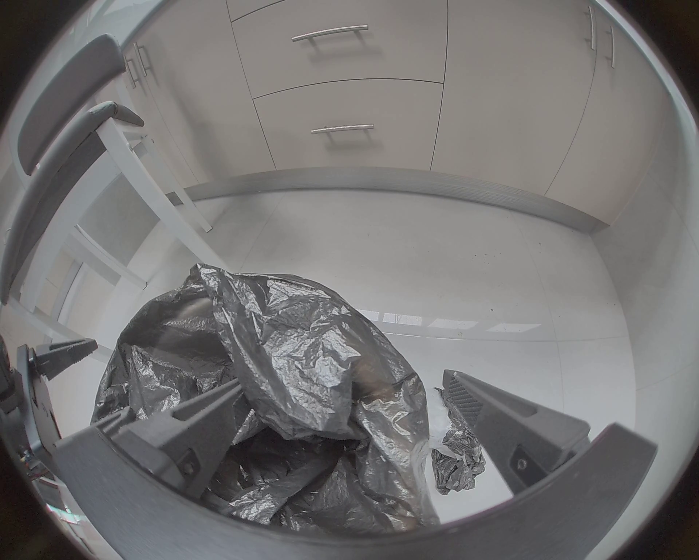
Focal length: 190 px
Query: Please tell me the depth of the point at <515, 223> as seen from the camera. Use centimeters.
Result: approx. 47.6 cm
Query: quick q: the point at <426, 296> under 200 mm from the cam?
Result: no
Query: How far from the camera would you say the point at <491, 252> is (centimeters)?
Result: approx. 42.6 cm
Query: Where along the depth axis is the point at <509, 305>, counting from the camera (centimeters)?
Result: approx. 34.7 cm
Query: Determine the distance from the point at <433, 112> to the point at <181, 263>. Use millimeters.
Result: approx. 845 mm
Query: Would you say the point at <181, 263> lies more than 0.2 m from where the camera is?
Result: yes
